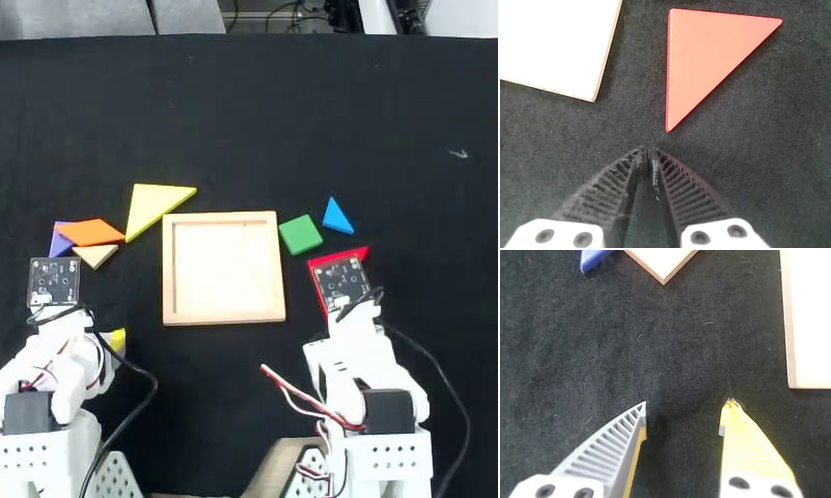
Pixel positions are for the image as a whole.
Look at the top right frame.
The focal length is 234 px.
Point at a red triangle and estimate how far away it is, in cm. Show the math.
Location: (707, 57)
Edge pixels: (667, 17), (725, 77)
Size in pixels = sqrt((725 - 667)^2 + (77 - 17)^2) = 83 px
Physical size: about 4.9 cm
Distance from the camera = focal length * physical size / size in pixels = 234 * 4.9 / 83 = 13.8 cm
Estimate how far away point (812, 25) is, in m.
0.151
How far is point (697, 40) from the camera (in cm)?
13.8
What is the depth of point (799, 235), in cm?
13.9
